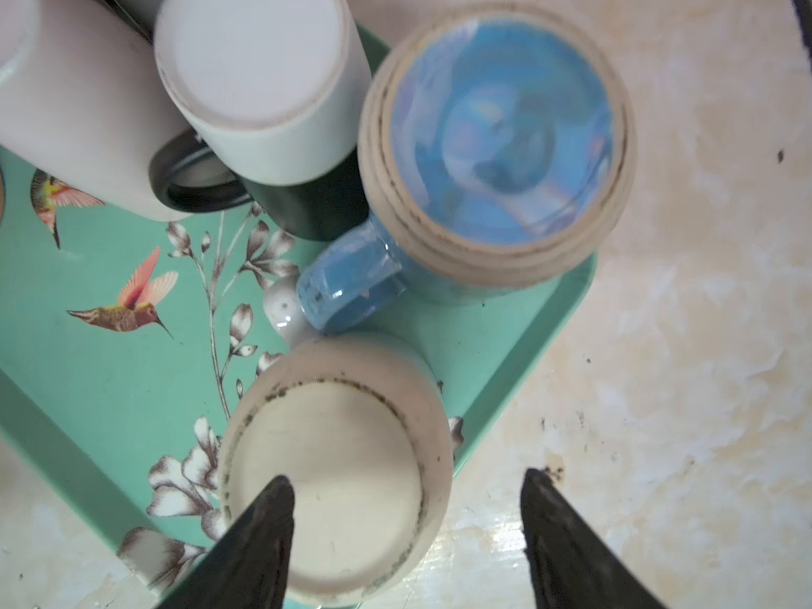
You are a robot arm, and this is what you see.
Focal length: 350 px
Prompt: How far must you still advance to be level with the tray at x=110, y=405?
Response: about 4.1 inches

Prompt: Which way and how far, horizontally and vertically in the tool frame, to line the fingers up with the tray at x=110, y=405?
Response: 7.0 inches to the left, 2.7 inches down

